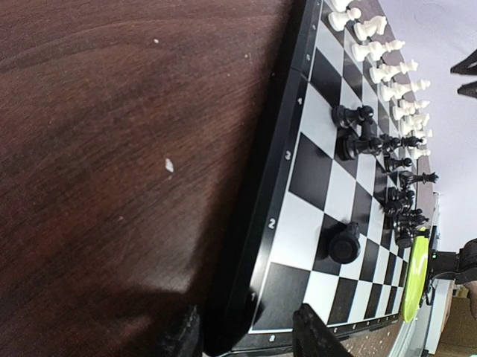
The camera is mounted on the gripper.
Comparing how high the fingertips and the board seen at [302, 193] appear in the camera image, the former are lower.
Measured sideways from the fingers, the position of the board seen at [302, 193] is 25 mm right.
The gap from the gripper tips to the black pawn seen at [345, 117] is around 120 mm.
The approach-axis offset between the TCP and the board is 41 mm.
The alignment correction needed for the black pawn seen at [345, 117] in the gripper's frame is 58 mm right and 67 mm up.
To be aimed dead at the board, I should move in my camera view up.
